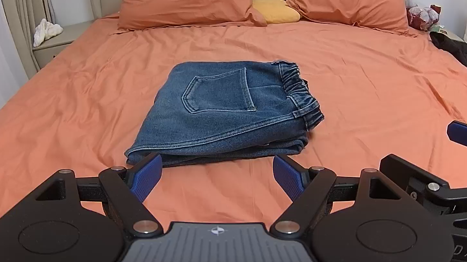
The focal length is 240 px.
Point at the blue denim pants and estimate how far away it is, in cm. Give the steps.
Position in the image: (226, 113)
Opposite edges: (145, 118), (317, 100)
Apparent size = √((317 - 145)² + (118 - 100)²) = 173 px
Physical size ≈ 31.7 cm
Distance = focal length · physical size / apparent size = 240 · 31.7 / 173 = 44.0 cm
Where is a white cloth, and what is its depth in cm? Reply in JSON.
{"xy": [46, 33], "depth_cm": 129.5}
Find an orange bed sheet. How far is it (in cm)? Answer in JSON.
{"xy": [71, 110], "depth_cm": 56.2}
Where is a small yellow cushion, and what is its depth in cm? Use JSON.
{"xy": [276, 10], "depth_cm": 100.1}
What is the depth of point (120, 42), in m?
0.947
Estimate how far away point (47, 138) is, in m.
0.472
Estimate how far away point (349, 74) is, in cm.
62.2
